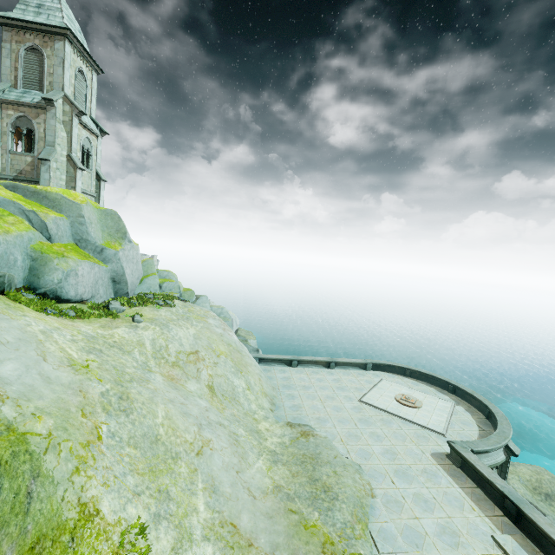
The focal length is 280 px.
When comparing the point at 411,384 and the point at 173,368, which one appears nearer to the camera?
the point at 173,368

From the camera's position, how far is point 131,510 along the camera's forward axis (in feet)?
26.3

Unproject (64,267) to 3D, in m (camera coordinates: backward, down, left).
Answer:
(-15.85, -0.57, 12.16)

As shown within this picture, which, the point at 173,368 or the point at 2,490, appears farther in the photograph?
the point at 173,368

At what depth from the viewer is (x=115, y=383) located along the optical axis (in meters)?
10.9

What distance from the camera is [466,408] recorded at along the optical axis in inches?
848

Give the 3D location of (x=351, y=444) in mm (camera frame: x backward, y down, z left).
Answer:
(-15898, 9564, -4248)

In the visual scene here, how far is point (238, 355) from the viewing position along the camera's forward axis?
2064 cm

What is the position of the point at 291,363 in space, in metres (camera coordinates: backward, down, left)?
(-26.17, 8.14, -1.35)

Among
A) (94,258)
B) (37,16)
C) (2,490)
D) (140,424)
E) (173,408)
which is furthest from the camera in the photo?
(37,16)

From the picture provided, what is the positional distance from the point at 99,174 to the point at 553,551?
1556 inches

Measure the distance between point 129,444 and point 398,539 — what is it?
34.4ft

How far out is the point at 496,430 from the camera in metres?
17.2

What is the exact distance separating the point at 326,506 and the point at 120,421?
28.4 ft

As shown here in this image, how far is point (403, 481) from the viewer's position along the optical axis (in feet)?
44.3

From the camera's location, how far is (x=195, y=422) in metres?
12.3

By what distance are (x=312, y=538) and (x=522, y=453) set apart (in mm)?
41162

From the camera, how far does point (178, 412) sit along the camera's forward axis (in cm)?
1209

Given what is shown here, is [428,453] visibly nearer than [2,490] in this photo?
No

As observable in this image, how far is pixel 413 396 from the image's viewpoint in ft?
72.5

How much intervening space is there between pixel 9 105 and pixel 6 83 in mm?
2052

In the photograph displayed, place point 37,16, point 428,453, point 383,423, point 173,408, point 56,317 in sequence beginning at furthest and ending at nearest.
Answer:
1. point 37,16
2. point 383,423
3. point 428,453
4. point 56,317
5. point 173,408

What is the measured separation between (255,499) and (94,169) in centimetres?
3155
